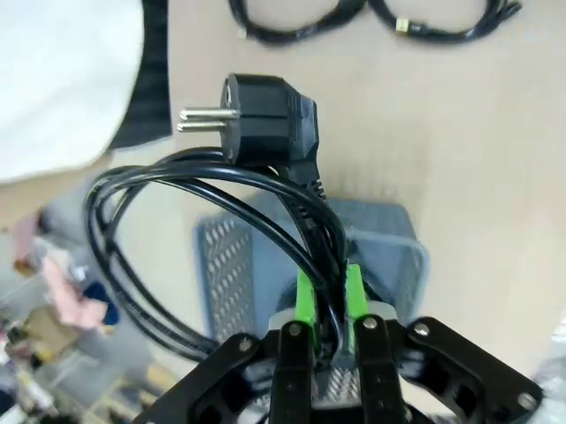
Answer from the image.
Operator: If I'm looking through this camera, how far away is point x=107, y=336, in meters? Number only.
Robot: 2.384
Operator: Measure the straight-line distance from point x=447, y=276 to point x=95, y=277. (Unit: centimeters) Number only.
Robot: 245.0
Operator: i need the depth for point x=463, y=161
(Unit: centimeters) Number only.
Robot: 31.9
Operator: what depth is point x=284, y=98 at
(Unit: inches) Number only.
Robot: 4.4
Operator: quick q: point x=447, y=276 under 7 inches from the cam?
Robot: no
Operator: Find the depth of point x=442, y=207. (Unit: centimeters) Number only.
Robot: 34.5
